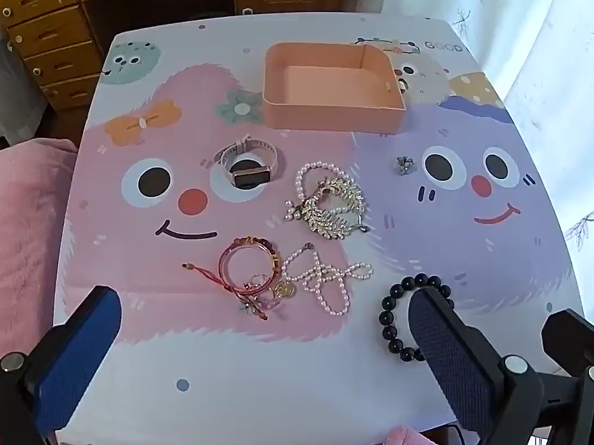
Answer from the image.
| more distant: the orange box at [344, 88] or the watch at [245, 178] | orange box |
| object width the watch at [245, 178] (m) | 0.07 |
